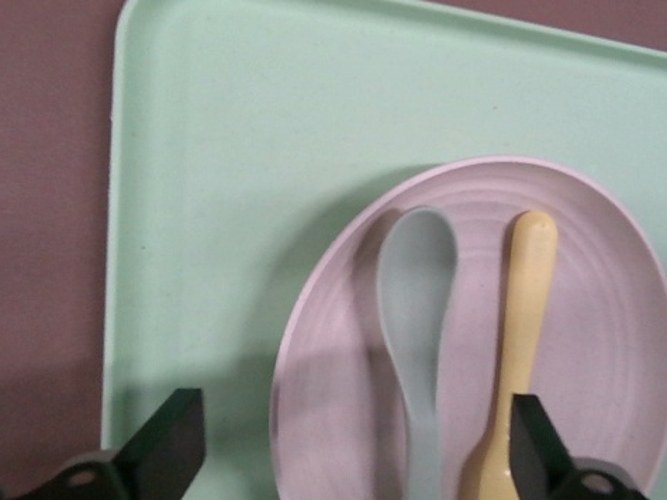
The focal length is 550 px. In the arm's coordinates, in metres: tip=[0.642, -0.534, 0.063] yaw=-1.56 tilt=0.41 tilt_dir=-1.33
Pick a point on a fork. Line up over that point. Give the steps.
Fork: pixel (491, 492)
Spot straight below the gripper: (315, 383)
Gap right in the image ≈ 0.071 m
Gap up in the image ≈ -0.053 m
Image right, in the arm's axes = (cos(yaw), sin(yaw)) = (cos(-1.56), sin(-1.56)) = (0.011, -1.000)
Image up, in the arm's axes = (-sin(yaw), cos(yaw)) = (1.000, 0.011)
Move = gap right · image right + gap up · image up = 0.071 · (0.011, -1.000) + (-0.053) · (1.000, 0.011) = (-0.052, -0.072) m
Goal = tip + move = (0.642, -0.534) + (-0.052, -0.072) = (0.590, -0.606) m
Distance to move = √((-0.052)² + (-0.072)²) = 0.089 m
Lined up to begin with (within 0.02 m)? 0.089 ≥ 0.02, so no
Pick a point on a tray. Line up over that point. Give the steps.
Tray: pixel (282, 97)
Spot straight below the gripper: (315, 383)
Gap right in the image ≈ -0.010 m
Gap up in the image ≈ 0.110 m
Image right, in the arm's axes = (cos(yaw), sin(yaw)) = (cos(-1.56), sin(-1.56)) = (0.011, -1.000)
Image up, in the arm's axes = (-sin(yaw), cos(yaw)) = (1.000, 0.011)
Move = gap right · image right + gap up · image up = -0.010 · (0.011, -1.000) + 0.110 · (1.000, 0.011) = (0.110, 0.011) m
Goal = tip + move = (0.642, -0.534) + (0.110, 0.011) = (0.752, -0.523) m
Distance to move = √(0.110² + 0.011²) = 0.111 m
Lined up to begin with (within 0.02 m)? 0.111 ≥ 0.02, so no
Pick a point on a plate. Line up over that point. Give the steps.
Plate: pixel (604, 379)
Spot straight below the gripper: (315, 383)
Gap right in the image ≈ 0.141 m
Gap up in the image ≈ -0.017 m
Image right, in the arm's axes = (cos(yaw), sin(yaw)) = (cos(-1.56), sin(-1.56)) = (0.011, -1.000)
Image up, in the arm's axes = (-sin(yaw), cos(yaw)) = (1.000, 0.011)
Move = gap right · image right + gap up · image up = 0.141 · (0.011, -1.000) + (-0.017) · (1.000, 0.011) = (-0.015, -0.141) m
Goal = tip + move = (0.642, -0.534) + (-0.015, -0.141) = (0.627, -0.675) m
Distance to move = √((-0.015)² + (-0.141)²) = 0.142 m
Lined up to begin with (within 0.02 m)? 0.142 ≥ 0.02, so no
